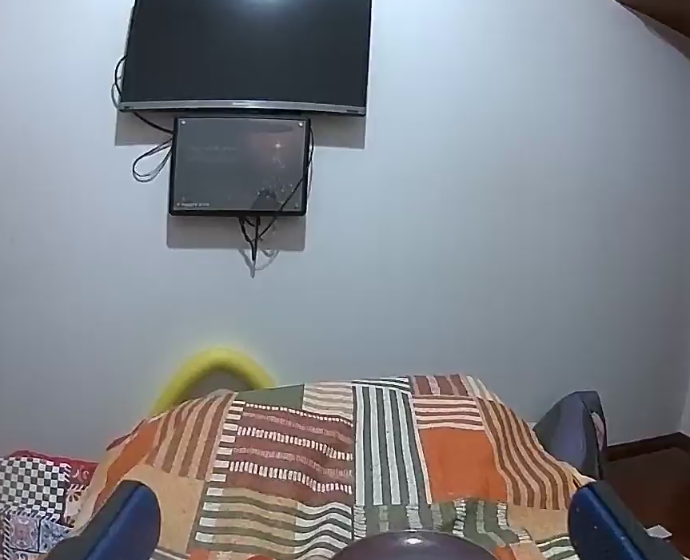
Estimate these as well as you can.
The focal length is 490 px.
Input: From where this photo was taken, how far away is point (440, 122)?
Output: approximately 1.54 m
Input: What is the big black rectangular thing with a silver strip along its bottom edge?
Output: It is a flat-screen television mounted on the wall.
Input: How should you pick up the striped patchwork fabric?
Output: Pinch a fold and lift gently.
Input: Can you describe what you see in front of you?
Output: A colourful patchwork cloth is draped over something in front of a pale wall, with a large dark screen and a smaller one mounted above, a yellow curved object behind the cloth and a dark bag-like item to the right.
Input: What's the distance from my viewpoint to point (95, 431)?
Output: approximately 1.39 m
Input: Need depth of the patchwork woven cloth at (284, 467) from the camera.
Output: approximately 0.62 m
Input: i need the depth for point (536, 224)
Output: approximately 1.65 m
